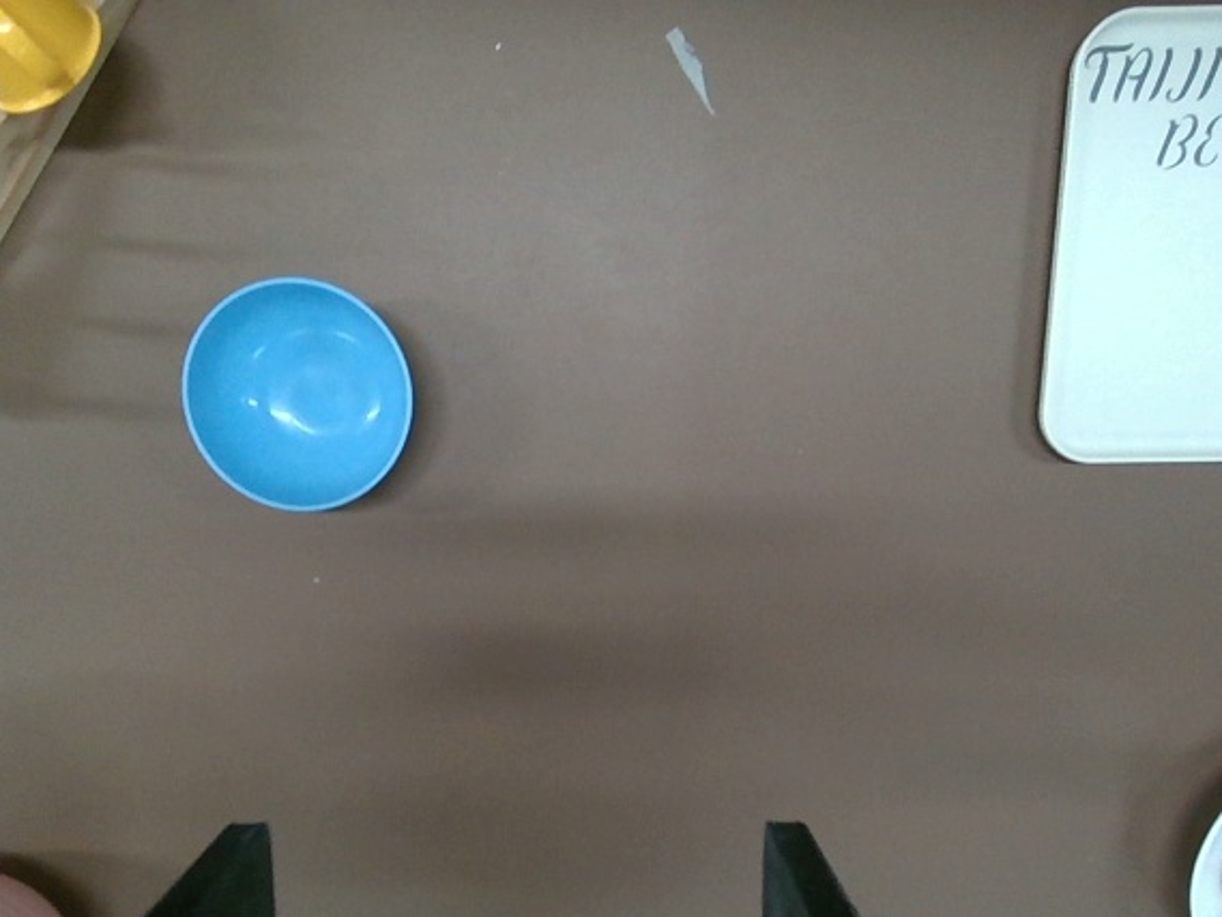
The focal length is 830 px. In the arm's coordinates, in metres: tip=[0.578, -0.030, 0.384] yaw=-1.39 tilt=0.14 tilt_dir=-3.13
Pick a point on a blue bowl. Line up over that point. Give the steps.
Blue bowl: pixel (297, 391)
Spot straight below the gripper: (572, 483)
Gap right in the picture ≈ -0.172 m
Gap up in the picture ≈ 0.063 m
Picture right, in the arm's axes = (cos(yaw), sin(yaw)) = (cos(-1.39), sin(-1.39)) = (0.180, -0.984)
Picture up, in the arm's axes = (-sin(yaw), cos(yaw)) = (0.984, 0.180)
Move = gap right × picture right + gap up × picture up = -0.172 × (0.180, -0.984) + 0.063 × (0.984, 0.180) = (0.031, 0.181) m
Goal = tip + move = (0.578, -0.030) + (0.031, 0.181) = (0.609, 0.151) m
Distance to move = √(0.031² + 0.181²) = 0.184 m
Already lined up (within 0.02 m)? 0.184 ≥ 0.02, so no
